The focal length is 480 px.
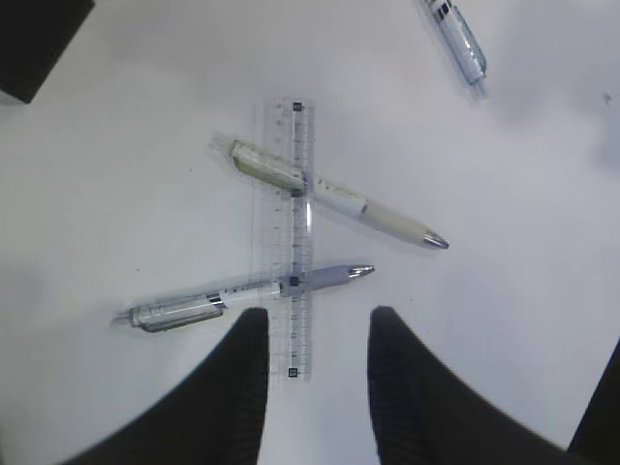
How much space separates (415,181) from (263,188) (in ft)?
0.30

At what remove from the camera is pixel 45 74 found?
274 mm

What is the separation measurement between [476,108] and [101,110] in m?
0.22

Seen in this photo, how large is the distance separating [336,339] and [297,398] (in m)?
0.04

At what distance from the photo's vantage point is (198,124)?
27.9 centimetres

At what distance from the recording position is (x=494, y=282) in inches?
11.19

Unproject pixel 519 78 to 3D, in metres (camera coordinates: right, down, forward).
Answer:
(0.127, -0.084, 0.293)

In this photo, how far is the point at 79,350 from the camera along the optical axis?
0.27 meters

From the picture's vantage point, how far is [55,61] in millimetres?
276

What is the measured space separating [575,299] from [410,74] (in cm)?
16.7

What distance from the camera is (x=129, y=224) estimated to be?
0.27 metres

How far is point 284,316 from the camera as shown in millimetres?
273

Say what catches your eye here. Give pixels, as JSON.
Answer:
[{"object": "clear plastic ruler", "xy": [293, 243]}]

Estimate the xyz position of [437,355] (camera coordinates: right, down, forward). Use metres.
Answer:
(0.074, 0.081, 0.280)

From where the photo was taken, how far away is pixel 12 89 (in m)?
0.26
